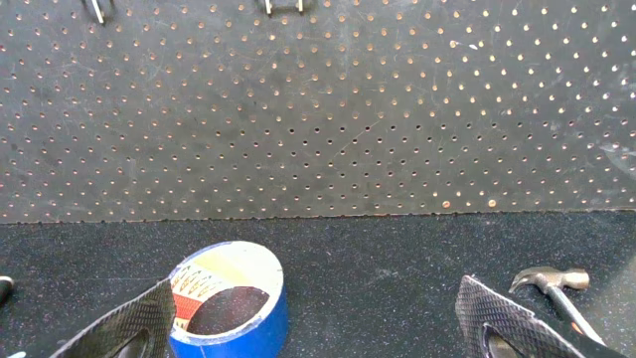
gripper aim correction toward the tape roll:
left 8.2 centimeters, then down 13.9 centimeters
the hammer at (547, 277) lateral side vs the fingertips:
right
fingertip plane to the tape roll:
13.5 centimeters
gripper advance needed to reach the hammer at (547, 277):
12.5 centimeters
